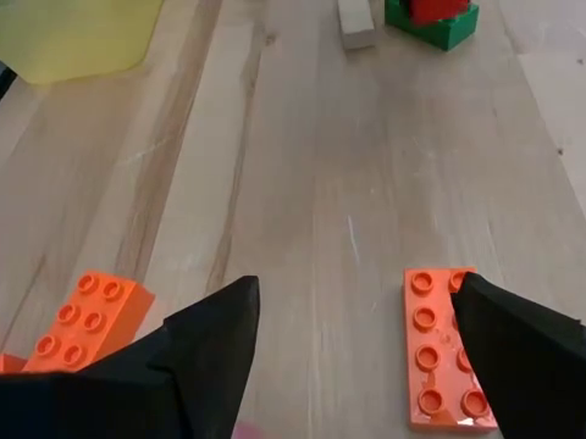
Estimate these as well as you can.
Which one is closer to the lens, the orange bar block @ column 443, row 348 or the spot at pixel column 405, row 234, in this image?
The orange bar block @ column 443, row 348.
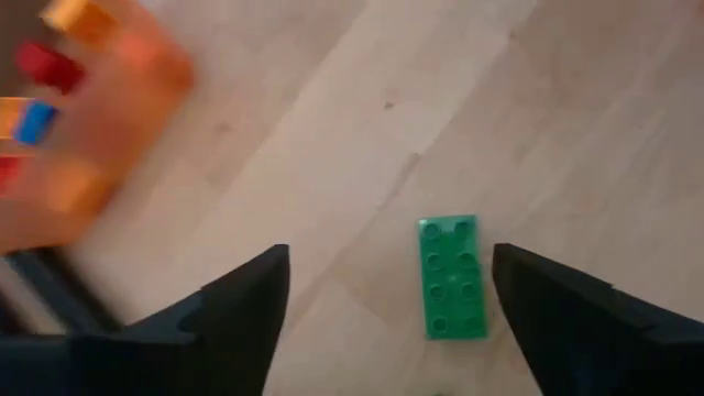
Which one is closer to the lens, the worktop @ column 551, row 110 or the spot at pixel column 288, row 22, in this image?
The worktop @ column 551, row 110.
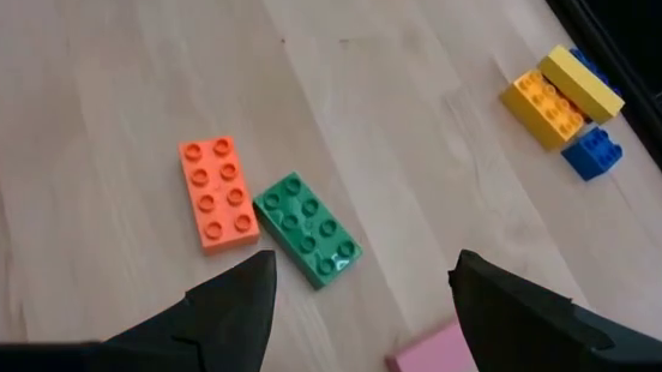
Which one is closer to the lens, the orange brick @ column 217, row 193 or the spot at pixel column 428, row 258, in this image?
The orange brick @ column 217, row 193.
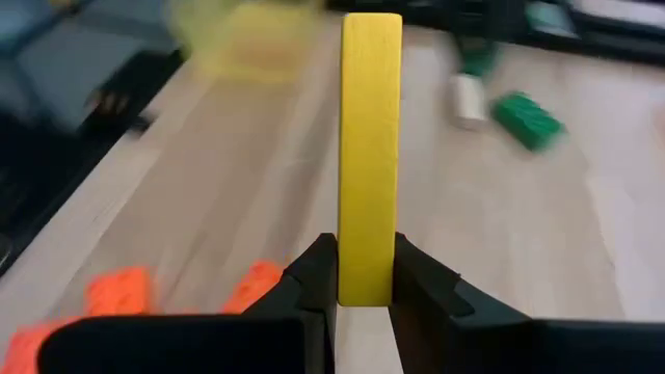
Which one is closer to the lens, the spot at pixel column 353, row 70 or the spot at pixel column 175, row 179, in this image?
The spot at pixel column 353, row 70.
